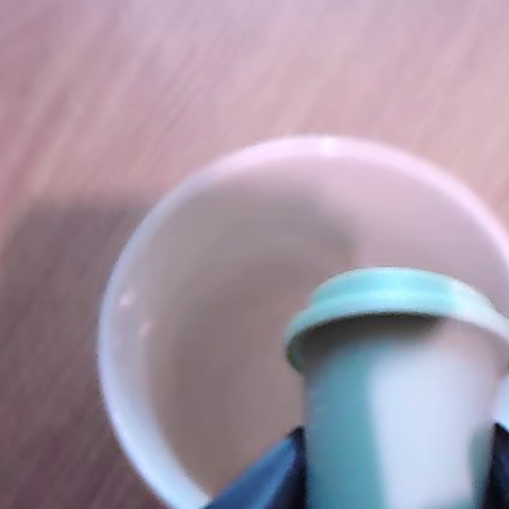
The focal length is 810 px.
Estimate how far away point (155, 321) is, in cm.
16.2
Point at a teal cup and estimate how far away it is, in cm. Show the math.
Pixel: (398, 436)
Edges: (305, 438), (491, 438)
Size in the image = 491 - 305 = 186 px
Real size ≈ 2.6 cm
Distance = focal length · real size / size in the image = 810 · 2.6 / 186 = 11.3 cm
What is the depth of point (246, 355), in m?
0.22
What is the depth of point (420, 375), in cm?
10.7
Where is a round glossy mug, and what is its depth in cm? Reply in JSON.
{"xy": [140, 373], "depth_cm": 15.3}
